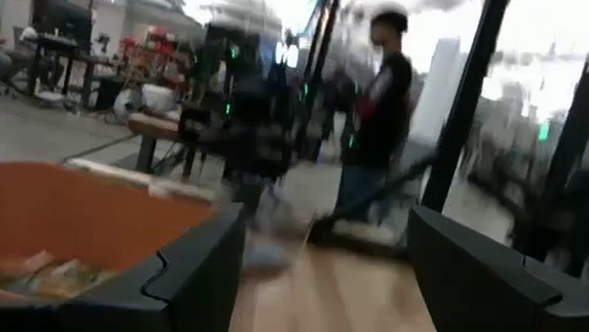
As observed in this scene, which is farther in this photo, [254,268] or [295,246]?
[295,246]

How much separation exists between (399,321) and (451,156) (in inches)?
14.18

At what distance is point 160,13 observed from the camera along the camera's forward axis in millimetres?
5293

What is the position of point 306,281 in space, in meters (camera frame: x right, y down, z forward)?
(0.019, 0.178, 0.608)

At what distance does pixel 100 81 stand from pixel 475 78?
5514 millimetres

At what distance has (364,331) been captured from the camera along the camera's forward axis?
509mm

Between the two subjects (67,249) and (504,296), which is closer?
(504,296)

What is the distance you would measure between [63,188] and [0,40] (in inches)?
229.53

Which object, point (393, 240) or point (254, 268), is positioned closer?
point (254, 268)

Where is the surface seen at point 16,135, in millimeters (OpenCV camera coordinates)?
(-2544, -284, 3573)

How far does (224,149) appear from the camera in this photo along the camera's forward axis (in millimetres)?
579

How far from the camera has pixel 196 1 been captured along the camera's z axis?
5.24 metres

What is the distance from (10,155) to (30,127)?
1.09 m

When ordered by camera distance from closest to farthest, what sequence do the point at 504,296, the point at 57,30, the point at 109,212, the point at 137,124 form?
the point at 504,296, the point at 109,212, the point at 137,124, the point at 57,30

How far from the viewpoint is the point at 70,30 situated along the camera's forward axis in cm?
514.6

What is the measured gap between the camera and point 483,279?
7.2 centimetres

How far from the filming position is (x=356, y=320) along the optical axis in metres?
0.53

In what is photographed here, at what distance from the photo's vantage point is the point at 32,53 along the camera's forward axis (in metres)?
5.05

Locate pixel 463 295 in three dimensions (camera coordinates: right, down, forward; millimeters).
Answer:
(34, 26, 78)

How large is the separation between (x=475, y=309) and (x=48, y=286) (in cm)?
42.2

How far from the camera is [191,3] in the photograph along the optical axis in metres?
5.25

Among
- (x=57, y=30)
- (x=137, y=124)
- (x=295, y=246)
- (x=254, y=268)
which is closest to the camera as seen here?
(x=254, y=268)

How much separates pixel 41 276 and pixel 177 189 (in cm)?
44.0
